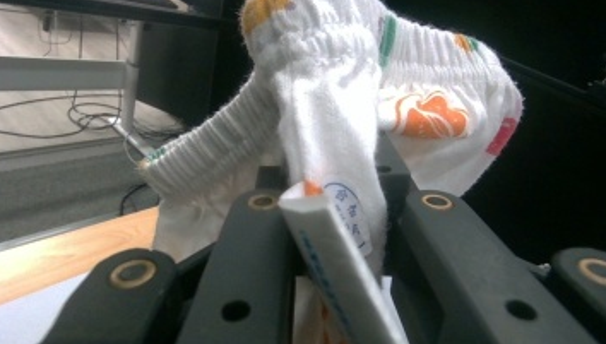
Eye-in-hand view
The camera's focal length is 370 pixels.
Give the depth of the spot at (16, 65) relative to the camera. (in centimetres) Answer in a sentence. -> Relative to the camera, the spot at (16, 65) sits at a depth of 150.9 cm.
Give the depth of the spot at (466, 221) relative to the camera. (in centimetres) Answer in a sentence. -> Relative to the camera, the spot at (466, 221) sits at a depth of 7.3 cm.
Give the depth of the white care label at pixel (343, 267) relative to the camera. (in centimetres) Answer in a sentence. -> Relative to the camera, the white care label at pixel (343, 267) sits at a depth of 6.8 cm.
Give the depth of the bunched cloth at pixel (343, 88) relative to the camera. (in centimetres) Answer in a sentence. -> Relative to the camera, the bunched cloth at pixel (343, 88) sits at a depth of 9.3 cm.
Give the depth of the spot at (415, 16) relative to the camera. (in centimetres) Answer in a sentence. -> Relative to the camera, the spot at (415, 16) sits at a depth of 118.4 cm.
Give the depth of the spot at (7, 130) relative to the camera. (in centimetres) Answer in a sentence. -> Relative to the camera, the spot at (7, 130) sits at a depth of 172.4 cm.
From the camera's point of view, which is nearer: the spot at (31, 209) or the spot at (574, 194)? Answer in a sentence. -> Looking at the spot at (31, 209) and the spot at (574, 194), what sits nearer the lens is the spot at (574, 194).
